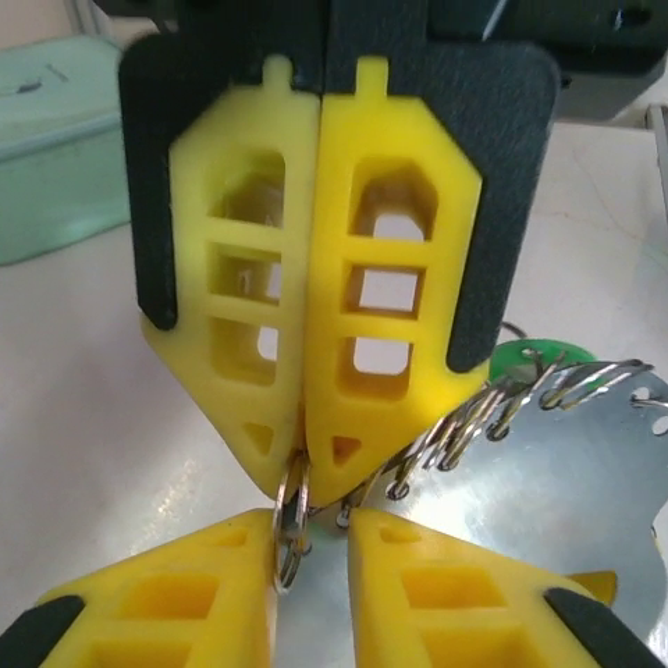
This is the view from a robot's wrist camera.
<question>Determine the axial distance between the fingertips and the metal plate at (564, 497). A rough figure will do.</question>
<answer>Roughly 1 centimeter ahead of the tips.</answer>
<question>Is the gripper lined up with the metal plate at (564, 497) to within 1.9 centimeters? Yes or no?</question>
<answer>no</answer>
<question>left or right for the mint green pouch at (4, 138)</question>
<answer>It's left for the mint green pouch at (4, 138).</answer>
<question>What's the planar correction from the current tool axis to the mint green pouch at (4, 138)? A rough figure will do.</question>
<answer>Move 21 centimeters left and 3 centimeters up.</answer>
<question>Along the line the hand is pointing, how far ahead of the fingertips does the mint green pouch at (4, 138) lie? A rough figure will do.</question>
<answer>About 32 centimeters.</answer>
